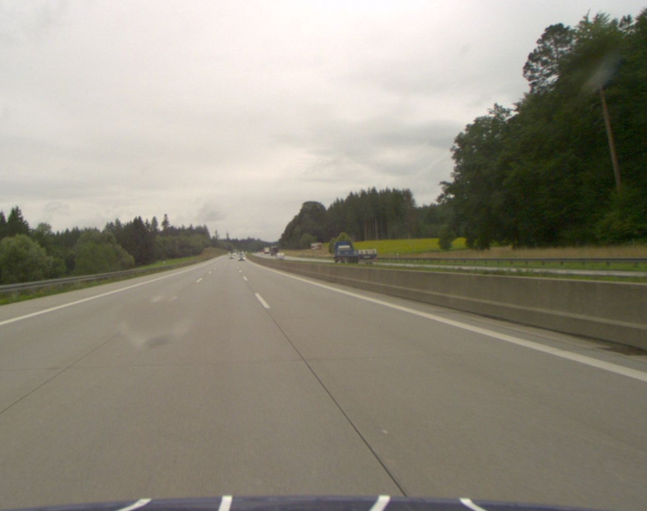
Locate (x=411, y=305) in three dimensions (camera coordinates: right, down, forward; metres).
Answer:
(2.54, 1.58, 15.52)

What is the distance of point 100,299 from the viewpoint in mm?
19364

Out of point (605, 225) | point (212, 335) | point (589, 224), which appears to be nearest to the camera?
point (212, 335)

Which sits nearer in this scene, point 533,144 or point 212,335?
point 212,335

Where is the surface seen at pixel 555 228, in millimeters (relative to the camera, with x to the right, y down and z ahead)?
(34042, -3923, 81078)

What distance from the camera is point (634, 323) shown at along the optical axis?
818cm

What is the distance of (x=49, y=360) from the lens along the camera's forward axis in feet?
23.9

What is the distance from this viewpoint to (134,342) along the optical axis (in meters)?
9.01

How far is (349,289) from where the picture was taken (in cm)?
2241

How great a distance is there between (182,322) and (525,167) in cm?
7108

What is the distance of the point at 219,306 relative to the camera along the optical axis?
15769 mm

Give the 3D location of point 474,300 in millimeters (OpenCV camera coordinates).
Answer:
(3571, 1166, 12766)

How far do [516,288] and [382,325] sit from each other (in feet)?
9.52

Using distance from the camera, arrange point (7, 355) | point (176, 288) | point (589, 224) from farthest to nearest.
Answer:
point (589, 224) > point (176, 288) > point (7, 355)

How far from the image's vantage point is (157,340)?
9.16 m

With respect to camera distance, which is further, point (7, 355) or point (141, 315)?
point (141, 315)

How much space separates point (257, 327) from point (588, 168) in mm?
69487

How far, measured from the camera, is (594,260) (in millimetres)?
35002

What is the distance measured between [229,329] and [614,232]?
63551mm

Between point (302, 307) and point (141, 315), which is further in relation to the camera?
point (302, 307)

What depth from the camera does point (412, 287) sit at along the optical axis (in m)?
16.7

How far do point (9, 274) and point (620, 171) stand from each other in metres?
82.7

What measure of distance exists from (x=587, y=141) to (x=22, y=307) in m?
74.6
